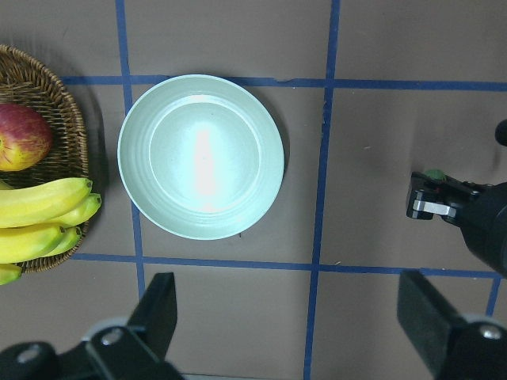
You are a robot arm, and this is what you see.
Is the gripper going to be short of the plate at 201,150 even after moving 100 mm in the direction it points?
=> Yes.
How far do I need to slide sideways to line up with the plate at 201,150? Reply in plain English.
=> Measured left/right from the fingertips, the plate at 201,150 sits 9.0 cm to the left.
